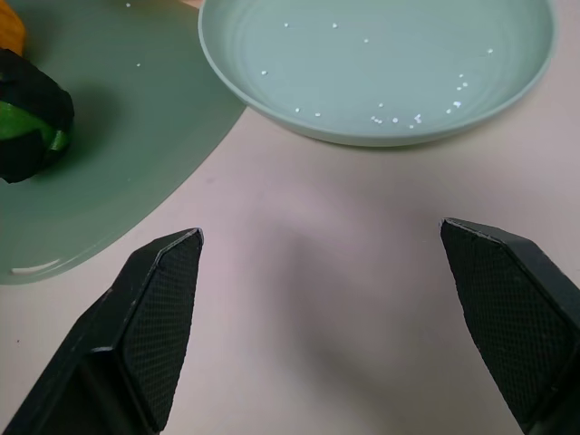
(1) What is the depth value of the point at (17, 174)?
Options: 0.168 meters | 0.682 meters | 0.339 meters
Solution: 0.168 meters
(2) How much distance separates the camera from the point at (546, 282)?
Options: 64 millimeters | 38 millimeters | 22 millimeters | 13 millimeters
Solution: 64 millimeters
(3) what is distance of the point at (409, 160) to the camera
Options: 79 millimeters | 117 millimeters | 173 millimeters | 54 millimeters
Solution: 173 millimeters
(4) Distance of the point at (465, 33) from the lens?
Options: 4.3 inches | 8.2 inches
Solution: 8.2 inches
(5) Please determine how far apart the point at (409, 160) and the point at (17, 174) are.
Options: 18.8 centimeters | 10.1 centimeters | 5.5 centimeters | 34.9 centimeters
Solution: 18.8 centimeters
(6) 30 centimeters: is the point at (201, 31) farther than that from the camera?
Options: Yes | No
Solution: No
